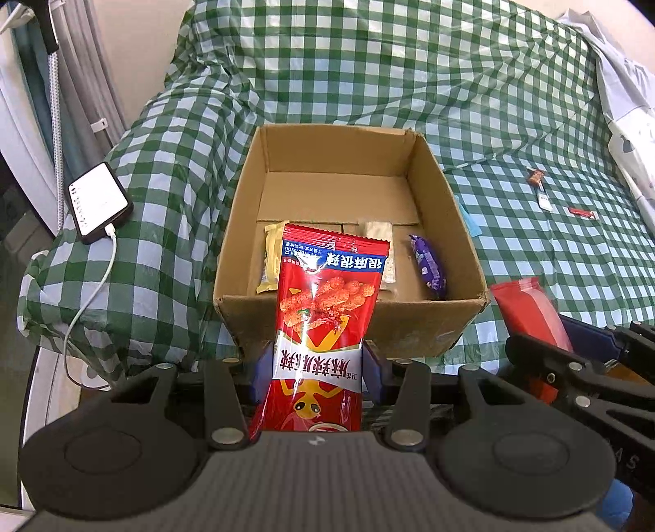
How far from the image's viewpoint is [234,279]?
0.333m

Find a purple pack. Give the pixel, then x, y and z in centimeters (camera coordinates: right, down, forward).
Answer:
(428, 264), at (14.5, -1.3, 38.8)

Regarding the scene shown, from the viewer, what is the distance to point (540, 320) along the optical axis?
0.139 metres

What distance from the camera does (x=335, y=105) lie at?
25.25 inches

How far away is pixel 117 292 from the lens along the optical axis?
25.7 centimetres

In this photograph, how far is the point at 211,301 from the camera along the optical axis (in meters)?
0.399

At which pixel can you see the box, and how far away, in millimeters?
(416, 324), 299 millimeters

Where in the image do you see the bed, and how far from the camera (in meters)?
(409, 73), 0.591 meters

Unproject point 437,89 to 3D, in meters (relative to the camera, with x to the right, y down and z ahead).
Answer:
(0.270, -0.420, 0.563)

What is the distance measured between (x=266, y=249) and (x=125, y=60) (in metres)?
0.893

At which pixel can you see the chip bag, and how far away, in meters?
(323,310), 0.151 meters

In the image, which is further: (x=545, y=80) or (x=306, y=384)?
(x=545, y=80)

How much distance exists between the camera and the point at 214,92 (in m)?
0.528

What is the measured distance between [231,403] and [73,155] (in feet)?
2.937

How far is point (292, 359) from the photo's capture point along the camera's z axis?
14.2 cm

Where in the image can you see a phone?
(98, 202)

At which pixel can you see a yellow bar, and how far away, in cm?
(269, 262), 38.1 cm

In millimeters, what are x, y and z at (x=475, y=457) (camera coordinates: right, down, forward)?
(32, 37, 48)

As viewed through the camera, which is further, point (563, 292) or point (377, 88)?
point (377, 88)

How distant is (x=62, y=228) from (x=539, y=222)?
815 mm

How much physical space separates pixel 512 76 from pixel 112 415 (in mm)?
911

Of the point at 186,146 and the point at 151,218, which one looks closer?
the point at 151,218

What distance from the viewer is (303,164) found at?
51.9 centimetres
